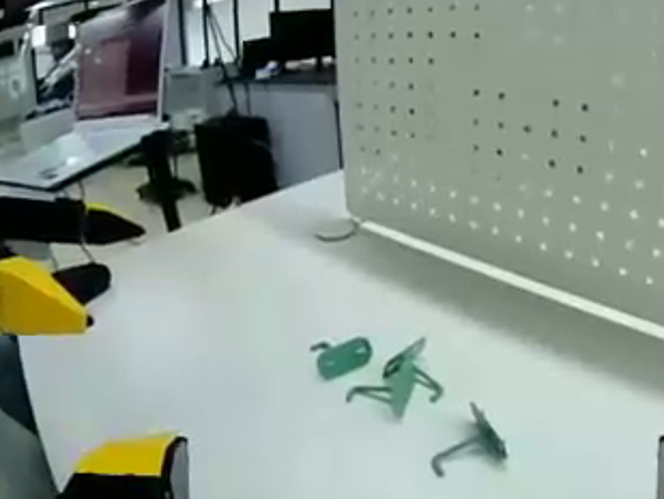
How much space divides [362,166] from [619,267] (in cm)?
30.9

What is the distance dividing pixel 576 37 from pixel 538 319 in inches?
9.33

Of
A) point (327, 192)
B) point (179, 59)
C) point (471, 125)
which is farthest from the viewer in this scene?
point (179, 59)

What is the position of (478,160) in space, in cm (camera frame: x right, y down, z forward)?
(13.2, -8.2, 39.4)

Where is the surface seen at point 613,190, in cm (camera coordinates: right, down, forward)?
(21.6, -4.5, 30.1)

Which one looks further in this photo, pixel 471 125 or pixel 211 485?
pixel 471 125

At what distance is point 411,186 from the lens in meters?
0.474

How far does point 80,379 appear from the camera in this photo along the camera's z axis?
0.349 meters

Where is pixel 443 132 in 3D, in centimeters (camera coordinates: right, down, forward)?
(10.5, -11.2, 41.3)

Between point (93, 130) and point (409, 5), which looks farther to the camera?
point (93, 130)

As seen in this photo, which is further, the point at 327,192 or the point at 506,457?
the point at 327,192

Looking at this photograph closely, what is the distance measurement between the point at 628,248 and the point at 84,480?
0.371 metres

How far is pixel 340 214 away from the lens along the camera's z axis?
61.2cm

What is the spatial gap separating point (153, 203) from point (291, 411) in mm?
3060

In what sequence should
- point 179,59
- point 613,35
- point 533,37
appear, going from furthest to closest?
point 179,59, point 533,37, point 613,35

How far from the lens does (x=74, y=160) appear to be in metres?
0.650

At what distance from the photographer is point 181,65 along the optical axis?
528.0cm

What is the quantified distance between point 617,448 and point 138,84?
0.845 metres

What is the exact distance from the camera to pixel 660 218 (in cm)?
27.6

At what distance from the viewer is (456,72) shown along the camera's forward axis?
37.6cm

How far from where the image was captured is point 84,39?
0.811 metres

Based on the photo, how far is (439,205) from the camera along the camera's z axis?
17.78 inches

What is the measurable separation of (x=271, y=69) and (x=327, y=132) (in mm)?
777
